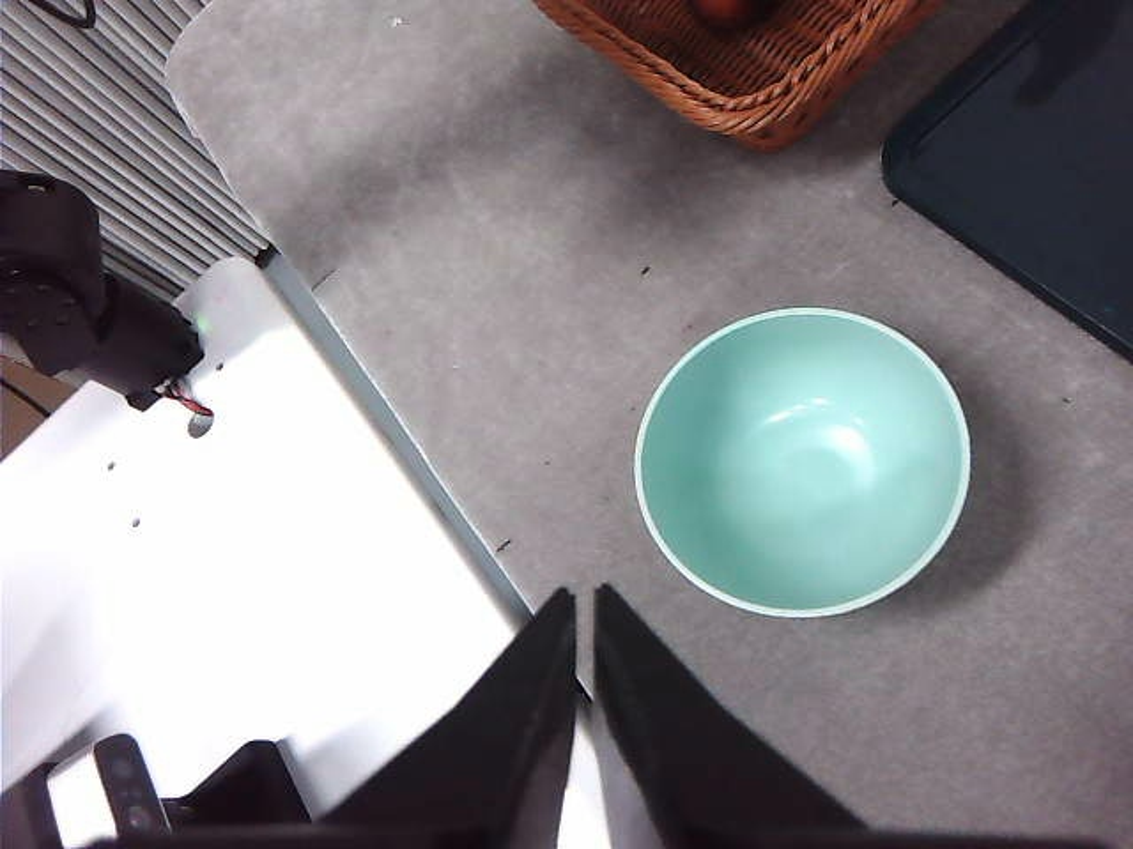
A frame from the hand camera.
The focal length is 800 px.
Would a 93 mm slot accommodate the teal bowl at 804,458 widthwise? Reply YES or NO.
NO.
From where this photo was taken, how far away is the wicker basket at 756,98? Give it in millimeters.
About 348 mm.
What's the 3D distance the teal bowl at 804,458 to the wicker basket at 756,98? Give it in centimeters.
About 15.8 cm.
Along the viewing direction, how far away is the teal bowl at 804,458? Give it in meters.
About 0.345 m.
